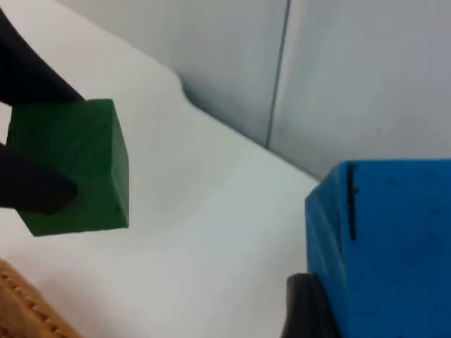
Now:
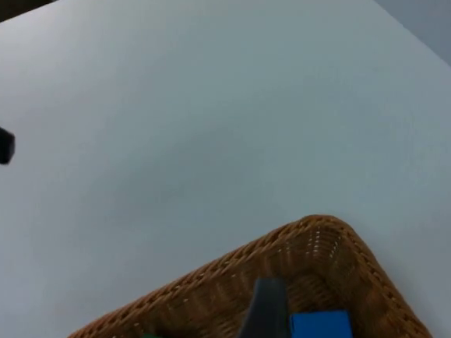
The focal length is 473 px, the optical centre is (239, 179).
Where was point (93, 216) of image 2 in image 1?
out of view
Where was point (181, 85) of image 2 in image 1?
out of view
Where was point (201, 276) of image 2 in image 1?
out of view
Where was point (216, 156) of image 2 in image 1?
out of view
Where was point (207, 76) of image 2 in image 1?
out of view
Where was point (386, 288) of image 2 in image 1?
[45, 321]
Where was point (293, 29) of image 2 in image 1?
out of view
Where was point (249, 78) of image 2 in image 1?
out of view
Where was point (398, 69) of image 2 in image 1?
[78, 64]
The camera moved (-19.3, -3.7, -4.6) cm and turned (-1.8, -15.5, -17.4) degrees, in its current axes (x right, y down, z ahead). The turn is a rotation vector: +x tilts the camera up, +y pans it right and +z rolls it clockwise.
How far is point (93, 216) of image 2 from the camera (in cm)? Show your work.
In image 1: out of view, so can't triangulate
Depth ≈ 52.9 cm
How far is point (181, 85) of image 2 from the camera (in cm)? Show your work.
In image 1: out of view, so can't triangulate
Depth ≈ 62.5 cm
